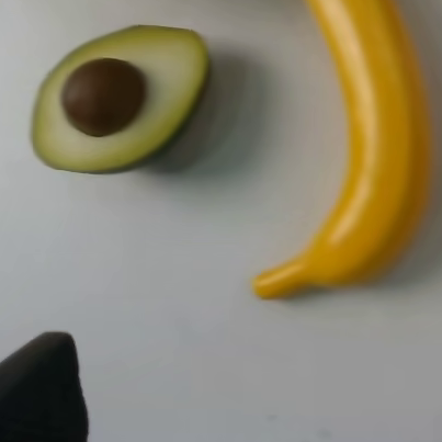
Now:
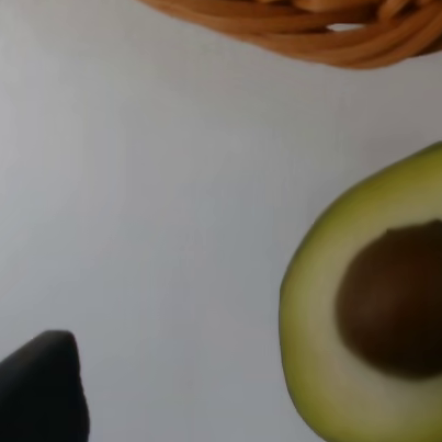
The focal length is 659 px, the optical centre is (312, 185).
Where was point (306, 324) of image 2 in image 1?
[50, 102]
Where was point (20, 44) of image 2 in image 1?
out of view
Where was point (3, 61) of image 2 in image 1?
out of view
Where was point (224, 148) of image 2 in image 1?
[47, 27]
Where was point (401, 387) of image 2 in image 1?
[87, 136]
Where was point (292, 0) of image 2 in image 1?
out of view
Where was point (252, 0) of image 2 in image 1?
out of view
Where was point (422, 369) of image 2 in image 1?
[98, 126]
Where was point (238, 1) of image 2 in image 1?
out of view
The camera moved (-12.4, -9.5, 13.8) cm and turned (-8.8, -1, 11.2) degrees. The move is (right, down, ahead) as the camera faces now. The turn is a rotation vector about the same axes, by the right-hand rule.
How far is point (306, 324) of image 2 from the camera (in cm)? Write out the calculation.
Match in image 1: (50, 102)
Lens distortion: small
Without the rotation = (50, 102) rotated by (8.8, 1, -11.2) degrees = (35, 51)
Shift in y = 51 − 324 = -273 px
Pixels from centre = 51 − 185 = -134 px
Depth = (focal length × move down − pixels from centre × move ahead) / shift = (659 × (-9.5) − (-134) × 13.8) / (-273) = (-6260.5 − (-1849.2)) / (-273) = -4411.3 / (-273) = 16.2 cm
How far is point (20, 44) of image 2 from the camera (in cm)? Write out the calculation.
Match in image 1: out of view, so can't triangulate
Estimated depth ≈ 20.1 cm
